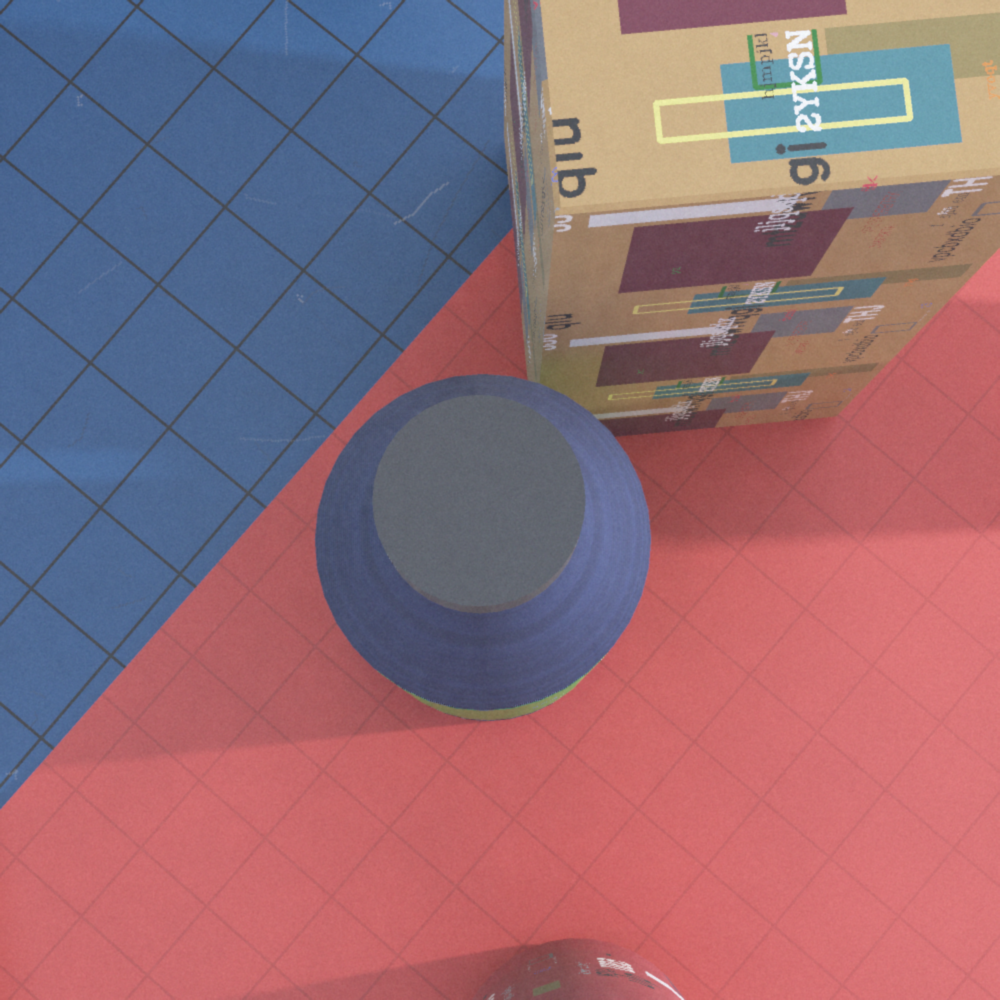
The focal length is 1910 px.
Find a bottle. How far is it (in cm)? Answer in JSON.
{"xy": [483, 544], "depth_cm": 26.8}
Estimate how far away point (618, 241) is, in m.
0.265
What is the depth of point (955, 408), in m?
0.432
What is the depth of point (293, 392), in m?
0.434
